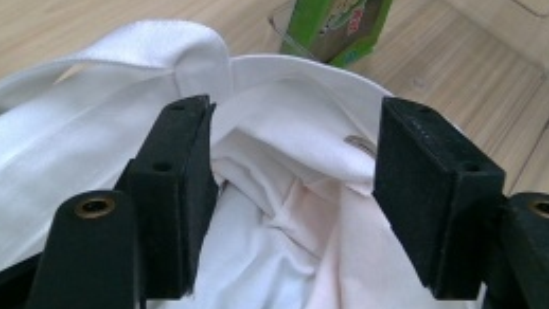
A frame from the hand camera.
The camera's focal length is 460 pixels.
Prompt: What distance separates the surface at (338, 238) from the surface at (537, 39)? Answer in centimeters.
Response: 33.7 cm

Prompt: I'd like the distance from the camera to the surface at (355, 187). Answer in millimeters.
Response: 220 mm

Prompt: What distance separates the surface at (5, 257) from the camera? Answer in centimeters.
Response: 16.8 cm

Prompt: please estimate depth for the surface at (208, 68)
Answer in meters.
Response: 0.188 m

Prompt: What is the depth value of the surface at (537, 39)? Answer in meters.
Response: 0.442 m

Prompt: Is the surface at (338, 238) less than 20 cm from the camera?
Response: no

